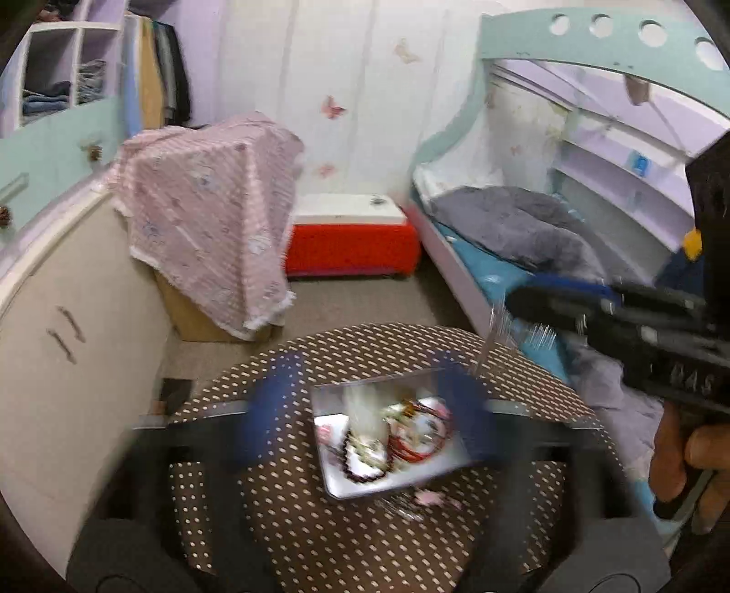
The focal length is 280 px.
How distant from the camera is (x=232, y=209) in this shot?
0.75 meters

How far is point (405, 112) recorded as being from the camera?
1.33 m

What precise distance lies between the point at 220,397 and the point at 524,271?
1169 millimetres

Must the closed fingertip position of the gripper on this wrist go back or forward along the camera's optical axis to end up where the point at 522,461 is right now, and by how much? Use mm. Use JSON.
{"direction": "back", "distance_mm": 82}

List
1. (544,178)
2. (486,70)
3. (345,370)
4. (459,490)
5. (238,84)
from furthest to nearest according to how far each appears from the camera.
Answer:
(544,178) → (486,70) → (238,84) → (345,370) → (459,490)

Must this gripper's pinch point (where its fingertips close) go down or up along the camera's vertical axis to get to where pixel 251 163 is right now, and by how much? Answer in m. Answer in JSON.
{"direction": "up", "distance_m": 0.366}

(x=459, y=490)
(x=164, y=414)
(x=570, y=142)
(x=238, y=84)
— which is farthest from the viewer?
(x=570, y=142)

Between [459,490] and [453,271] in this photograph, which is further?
[453,271]

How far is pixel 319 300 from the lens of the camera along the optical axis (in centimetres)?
139.9

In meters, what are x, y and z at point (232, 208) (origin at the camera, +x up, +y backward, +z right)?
(0.220, -0.748, -0.397)

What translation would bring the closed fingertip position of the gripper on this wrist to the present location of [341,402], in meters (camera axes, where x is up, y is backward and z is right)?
(-0.069, -0.099, -0.022)

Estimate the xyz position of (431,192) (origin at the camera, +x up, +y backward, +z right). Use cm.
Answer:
(47.5, -141.2, 34.3)

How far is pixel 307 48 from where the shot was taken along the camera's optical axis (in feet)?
3.34

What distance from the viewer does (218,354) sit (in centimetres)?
105.2

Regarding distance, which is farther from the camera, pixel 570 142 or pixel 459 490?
pixel 570 142

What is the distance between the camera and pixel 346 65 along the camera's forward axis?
3.656ft

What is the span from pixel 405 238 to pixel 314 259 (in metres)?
0.47

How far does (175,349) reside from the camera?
1015mm

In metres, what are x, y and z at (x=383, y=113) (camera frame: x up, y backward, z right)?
(0.907, -1.322, 0.092)

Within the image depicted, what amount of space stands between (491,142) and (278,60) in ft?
4.38

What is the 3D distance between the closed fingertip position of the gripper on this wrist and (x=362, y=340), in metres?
0.21

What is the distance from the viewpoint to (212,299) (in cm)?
89.9

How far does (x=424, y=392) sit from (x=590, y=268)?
87.0 centimetres

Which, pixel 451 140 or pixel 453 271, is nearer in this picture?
pixel 453 271

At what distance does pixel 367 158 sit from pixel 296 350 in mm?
1394

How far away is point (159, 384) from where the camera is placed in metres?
0.84

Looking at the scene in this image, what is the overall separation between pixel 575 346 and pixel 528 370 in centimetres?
50.4
